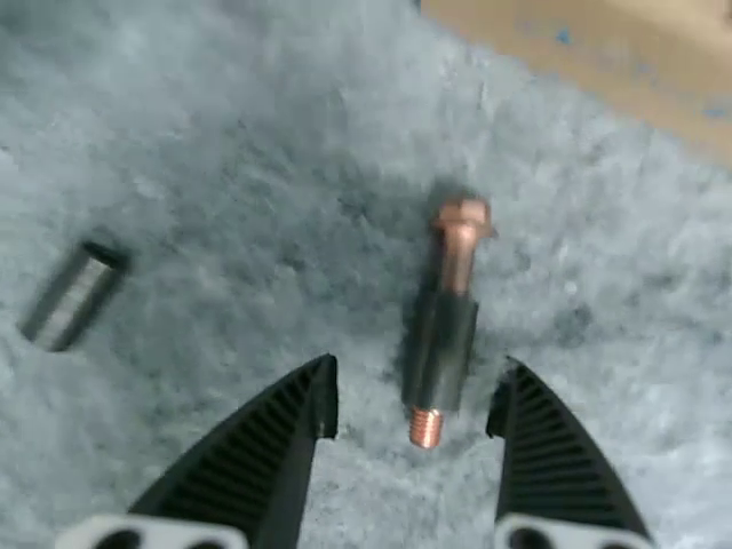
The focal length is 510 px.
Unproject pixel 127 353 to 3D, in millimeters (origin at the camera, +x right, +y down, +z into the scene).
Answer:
(-83, 26, 171)

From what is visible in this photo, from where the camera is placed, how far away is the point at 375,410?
159mm

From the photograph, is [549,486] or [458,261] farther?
[458,261]

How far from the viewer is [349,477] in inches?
6.26

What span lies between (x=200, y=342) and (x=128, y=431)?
3.8 cm

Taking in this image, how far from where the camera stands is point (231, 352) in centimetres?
16.6

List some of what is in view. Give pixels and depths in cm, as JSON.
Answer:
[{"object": "loose sleeve", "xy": [72, 294], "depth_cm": 16.6}]

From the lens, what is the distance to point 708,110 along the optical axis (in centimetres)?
13.5

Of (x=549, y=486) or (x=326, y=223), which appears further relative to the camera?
(x=326, y=223)

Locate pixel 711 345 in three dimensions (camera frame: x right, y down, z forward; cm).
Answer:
(9.4, 2.0, 14.6)

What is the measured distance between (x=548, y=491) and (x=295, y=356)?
9.6cm

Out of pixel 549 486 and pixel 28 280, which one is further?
pixel 28 280

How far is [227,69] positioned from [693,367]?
172mm

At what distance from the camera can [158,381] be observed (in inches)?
6.66

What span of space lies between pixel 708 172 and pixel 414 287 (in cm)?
9.2

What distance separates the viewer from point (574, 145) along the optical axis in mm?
157

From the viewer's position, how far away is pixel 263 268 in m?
0.17

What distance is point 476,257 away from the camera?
0.518 feet
